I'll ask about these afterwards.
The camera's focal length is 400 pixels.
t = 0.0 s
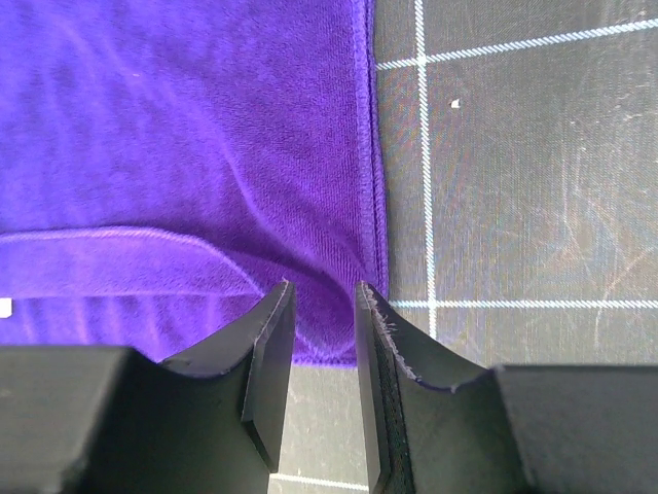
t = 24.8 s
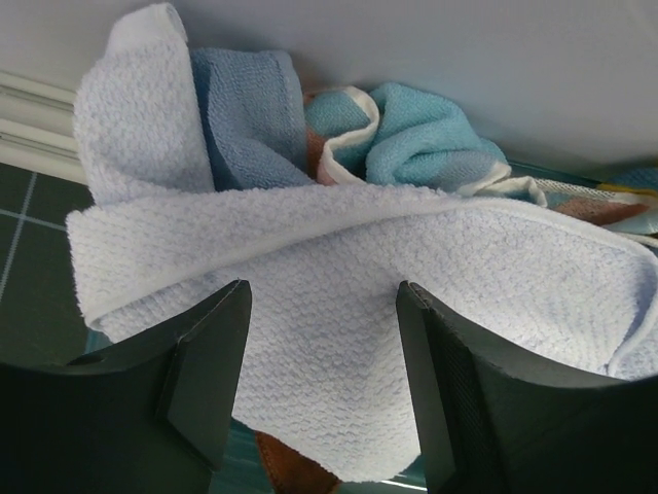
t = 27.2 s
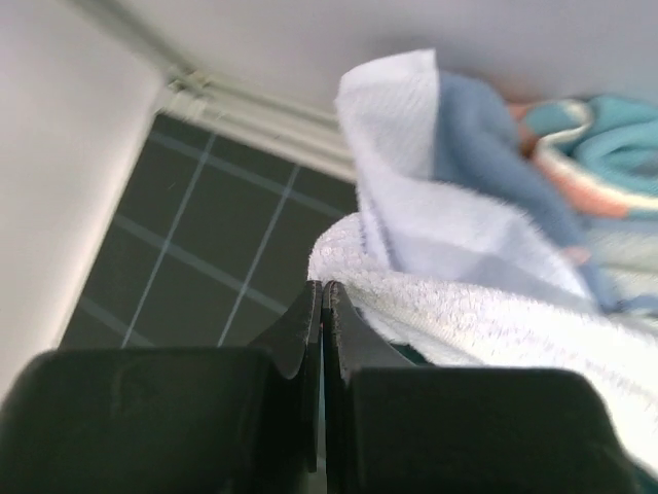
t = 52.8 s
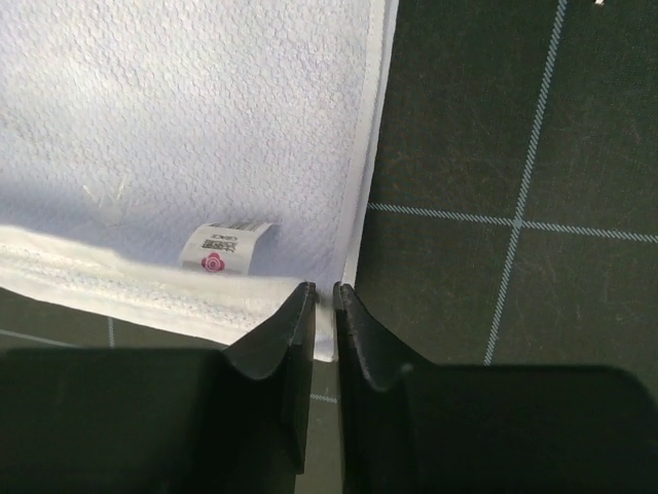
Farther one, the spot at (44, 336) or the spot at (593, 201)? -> the spot at (44, 336)
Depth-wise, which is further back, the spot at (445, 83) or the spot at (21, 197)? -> the spot at (21, 197)
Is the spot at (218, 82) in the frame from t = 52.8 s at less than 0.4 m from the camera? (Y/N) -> Y
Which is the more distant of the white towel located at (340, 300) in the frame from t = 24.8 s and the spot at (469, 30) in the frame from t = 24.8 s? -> the white towel located at (340, 300) in the frame from t = 24.8 s
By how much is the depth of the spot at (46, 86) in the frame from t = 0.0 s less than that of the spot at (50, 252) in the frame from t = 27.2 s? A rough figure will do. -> 0.21 m
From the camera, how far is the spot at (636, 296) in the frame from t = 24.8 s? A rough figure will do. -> 0.17 m
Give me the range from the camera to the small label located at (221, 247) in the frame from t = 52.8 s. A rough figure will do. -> 0.18 m
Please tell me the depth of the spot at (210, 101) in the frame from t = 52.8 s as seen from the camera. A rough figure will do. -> 0.19 m
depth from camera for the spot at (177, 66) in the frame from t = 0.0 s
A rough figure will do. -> 0.20 m
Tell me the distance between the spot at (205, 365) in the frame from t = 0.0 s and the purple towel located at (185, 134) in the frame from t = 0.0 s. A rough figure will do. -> 0.16 m
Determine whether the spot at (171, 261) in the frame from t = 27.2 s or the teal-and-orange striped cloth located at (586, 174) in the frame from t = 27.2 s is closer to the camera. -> the teal-and-orange striped cloth located at (586, 174) in the frame from t = 27.2 s
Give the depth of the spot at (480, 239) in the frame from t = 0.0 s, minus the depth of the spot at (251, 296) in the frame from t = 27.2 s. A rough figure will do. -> -0.22 m
